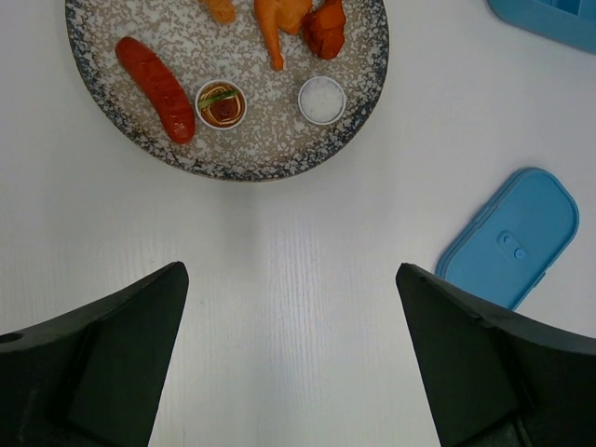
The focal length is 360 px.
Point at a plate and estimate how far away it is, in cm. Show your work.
Location: (279, 140)
Edges: (88, 90), (381, 90)
Span in pixels = 381 - 88 = 293 px
Actual span ≈ 25.1 cm
Distance = focal length × actual span / span in pixels = 360 × 25.1 / 293 = 30.8 cm
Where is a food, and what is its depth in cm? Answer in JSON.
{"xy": [155, 88], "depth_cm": 28.8}
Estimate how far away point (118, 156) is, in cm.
31.2
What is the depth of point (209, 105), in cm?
30.1
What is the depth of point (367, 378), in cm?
36.3
